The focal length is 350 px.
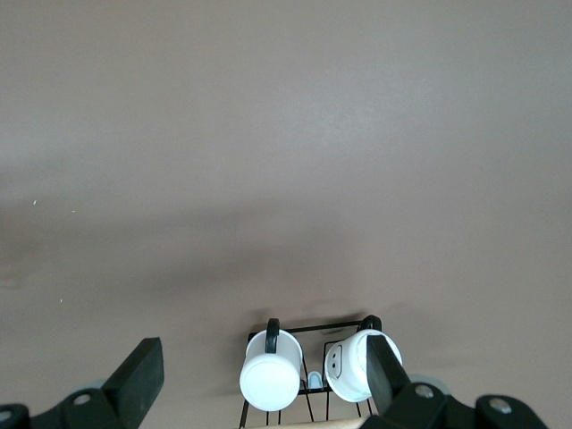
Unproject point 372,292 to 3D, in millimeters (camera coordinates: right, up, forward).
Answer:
(151, -138, 623)

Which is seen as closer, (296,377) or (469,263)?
(296,377)

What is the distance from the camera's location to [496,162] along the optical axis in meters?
0.574

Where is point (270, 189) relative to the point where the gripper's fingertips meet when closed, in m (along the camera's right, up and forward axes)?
(-0.020, 0.106, 0.428)

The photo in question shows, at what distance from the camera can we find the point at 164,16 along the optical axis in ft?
1.785

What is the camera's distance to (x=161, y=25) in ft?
1.793

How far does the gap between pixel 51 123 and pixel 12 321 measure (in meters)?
0.382

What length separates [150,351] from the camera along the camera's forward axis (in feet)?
0.446

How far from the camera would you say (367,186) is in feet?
1.927

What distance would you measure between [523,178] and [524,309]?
0.240 meters

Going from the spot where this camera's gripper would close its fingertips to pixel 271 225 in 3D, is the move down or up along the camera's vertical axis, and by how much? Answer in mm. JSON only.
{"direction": "up", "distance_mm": 43}

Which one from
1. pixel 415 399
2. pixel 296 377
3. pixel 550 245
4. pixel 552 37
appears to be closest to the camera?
pixel 415 399

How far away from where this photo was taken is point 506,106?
55.8cm

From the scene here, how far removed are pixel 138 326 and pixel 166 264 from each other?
13.7cm

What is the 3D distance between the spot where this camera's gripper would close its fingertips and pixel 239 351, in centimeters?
53.1

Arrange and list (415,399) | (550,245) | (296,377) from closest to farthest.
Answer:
(415,399), (296,377), (550,245)

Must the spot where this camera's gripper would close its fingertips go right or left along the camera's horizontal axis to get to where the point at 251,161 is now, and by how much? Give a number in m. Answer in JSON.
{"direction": "left", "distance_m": 0.051}

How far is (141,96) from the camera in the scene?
56.8 cm

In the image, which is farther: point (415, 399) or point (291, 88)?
point (291, 88)

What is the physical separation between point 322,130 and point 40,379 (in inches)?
28.24

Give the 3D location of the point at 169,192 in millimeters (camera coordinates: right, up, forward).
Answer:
(-205, 40, 597)

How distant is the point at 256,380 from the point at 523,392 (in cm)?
52.8

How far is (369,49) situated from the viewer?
0.546m

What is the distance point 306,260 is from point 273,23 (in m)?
0.393

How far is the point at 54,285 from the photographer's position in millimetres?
634

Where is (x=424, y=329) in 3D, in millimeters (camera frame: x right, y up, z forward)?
(250, -209, 633)
